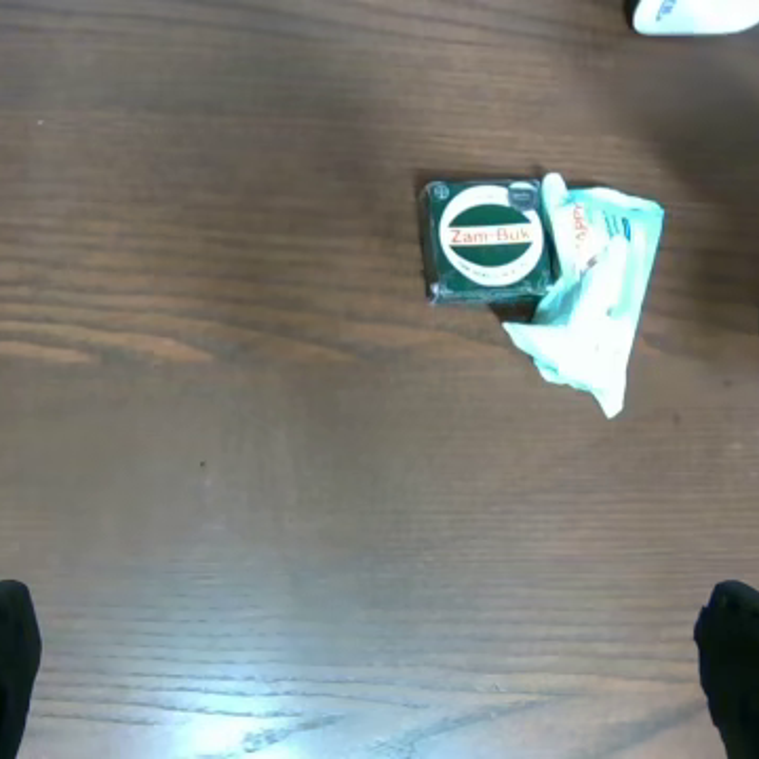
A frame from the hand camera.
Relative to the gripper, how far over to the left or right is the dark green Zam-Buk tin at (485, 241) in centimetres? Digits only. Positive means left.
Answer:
-6.5
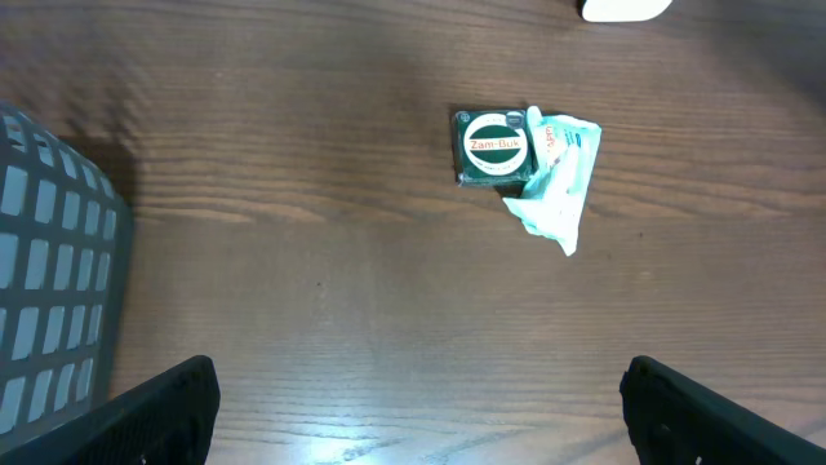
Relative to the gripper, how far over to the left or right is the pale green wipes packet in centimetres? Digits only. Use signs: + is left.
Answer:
-11.0
